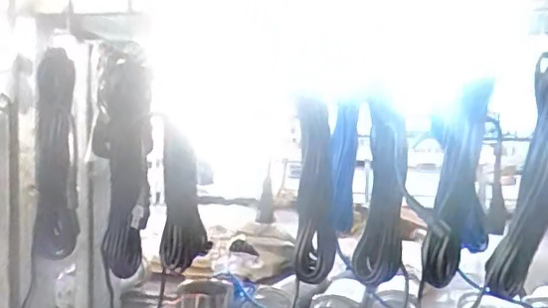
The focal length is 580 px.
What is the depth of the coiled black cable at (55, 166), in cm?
99.3
